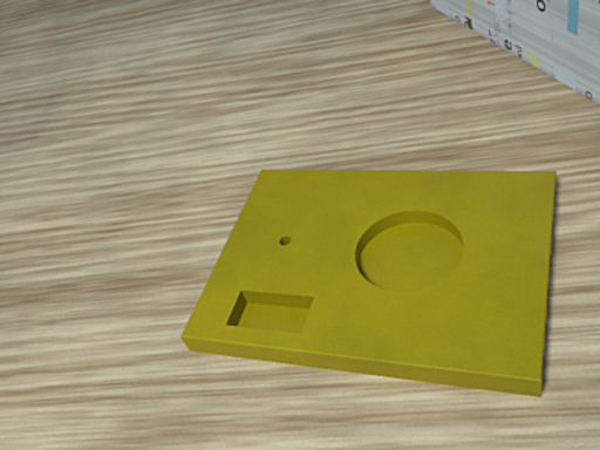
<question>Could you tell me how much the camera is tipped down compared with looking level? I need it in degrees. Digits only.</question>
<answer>43</answer>
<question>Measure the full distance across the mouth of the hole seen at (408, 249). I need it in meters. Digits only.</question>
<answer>0.044</answer>
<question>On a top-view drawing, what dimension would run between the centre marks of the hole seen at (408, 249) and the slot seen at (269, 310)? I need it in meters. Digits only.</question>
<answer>0.061</answer>
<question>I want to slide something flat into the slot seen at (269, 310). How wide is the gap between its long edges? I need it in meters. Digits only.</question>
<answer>0.018</answer>
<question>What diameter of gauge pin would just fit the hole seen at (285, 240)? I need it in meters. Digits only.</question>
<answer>0.005</answer>
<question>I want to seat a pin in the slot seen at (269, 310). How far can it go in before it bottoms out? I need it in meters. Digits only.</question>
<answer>0.009</answer>
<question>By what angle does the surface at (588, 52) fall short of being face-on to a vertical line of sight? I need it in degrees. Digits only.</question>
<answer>90</answer>
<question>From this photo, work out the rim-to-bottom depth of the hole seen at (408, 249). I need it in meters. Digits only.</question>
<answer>0.007</answer>
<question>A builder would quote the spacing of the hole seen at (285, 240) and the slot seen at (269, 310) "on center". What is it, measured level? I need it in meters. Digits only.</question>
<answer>0.038</answer>
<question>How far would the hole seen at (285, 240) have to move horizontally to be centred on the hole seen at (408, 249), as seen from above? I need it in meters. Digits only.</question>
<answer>0.054</answer>
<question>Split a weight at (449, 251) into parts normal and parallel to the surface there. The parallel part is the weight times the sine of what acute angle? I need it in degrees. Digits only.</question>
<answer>0</answer>
